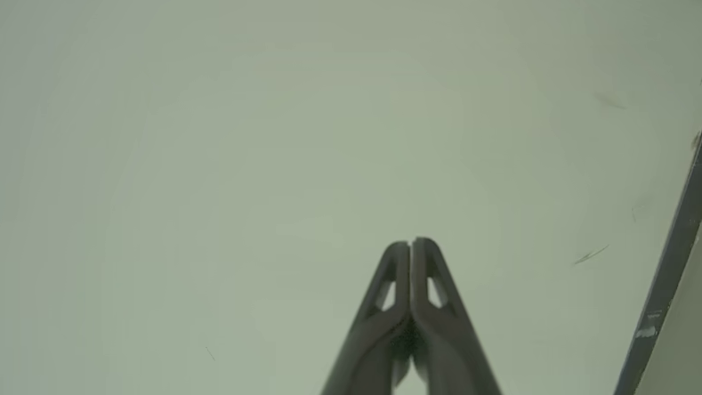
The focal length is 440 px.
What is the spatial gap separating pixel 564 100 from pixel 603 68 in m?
0.05

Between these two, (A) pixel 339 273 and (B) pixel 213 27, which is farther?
(A) pixel 339 273

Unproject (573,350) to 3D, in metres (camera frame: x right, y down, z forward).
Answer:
(0.417, 0.287, 0.771)

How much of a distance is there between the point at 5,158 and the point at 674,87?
806 millimetres

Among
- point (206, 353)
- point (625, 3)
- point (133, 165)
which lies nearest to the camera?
point (625, 3)

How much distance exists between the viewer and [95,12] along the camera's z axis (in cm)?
46.8

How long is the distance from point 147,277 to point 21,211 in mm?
171

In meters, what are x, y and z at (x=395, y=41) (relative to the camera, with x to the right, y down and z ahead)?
(0.049, -0.168, 0.489)

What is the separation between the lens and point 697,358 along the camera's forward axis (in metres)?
0.63

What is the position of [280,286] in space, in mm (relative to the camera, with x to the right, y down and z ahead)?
(-105, 133, 663)

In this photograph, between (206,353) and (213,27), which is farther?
(206,353)

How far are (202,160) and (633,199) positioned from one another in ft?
1.92

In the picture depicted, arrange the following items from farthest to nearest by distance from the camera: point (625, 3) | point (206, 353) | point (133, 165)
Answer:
1. point (206, 353)
2. point (133, 165)
3. point (625, 3)

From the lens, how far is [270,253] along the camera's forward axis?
0.63 m

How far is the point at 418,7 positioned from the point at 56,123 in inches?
16.60

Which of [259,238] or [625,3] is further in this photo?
[259,238]

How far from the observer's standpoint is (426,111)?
0.53 meters

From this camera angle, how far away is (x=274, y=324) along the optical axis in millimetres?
705

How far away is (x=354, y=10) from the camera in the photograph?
473 millimetres

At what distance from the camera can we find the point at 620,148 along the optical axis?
55.4cm

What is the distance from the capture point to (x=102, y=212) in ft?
1.93

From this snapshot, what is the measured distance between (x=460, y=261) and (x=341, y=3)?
387 mm

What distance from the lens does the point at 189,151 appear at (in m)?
0.55
